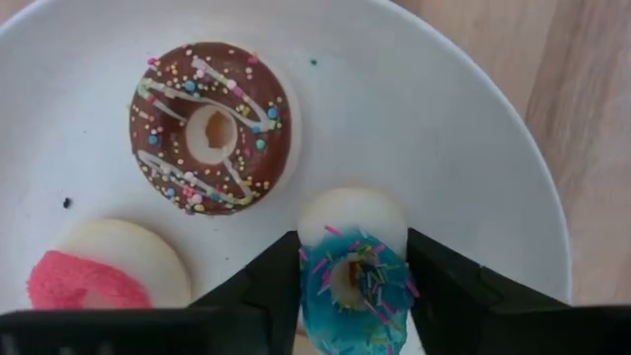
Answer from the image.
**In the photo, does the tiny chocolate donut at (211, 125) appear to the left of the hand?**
Yes.

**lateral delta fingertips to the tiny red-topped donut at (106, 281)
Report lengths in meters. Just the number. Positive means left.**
0.073

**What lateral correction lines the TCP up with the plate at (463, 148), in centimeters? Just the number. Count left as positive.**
-3.0

